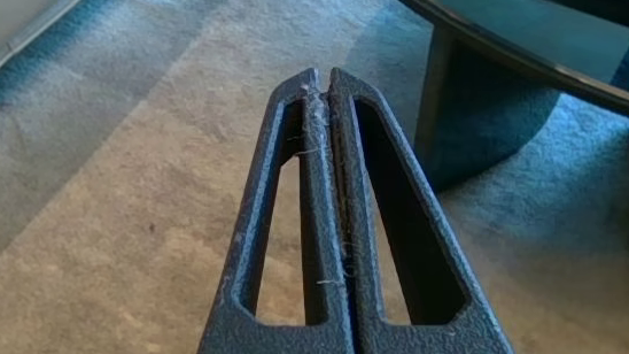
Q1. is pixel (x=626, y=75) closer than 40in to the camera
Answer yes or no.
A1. Yes

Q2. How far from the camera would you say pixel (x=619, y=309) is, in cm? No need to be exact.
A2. Approx. 98cm

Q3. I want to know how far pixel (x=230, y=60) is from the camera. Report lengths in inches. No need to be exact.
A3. Approx. 47in

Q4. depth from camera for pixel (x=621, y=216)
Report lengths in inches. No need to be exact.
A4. Approx. 42in

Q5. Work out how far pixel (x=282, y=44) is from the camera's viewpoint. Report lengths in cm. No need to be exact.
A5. Approx. 124cm

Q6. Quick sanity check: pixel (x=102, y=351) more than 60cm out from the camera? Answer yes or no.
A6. Yes

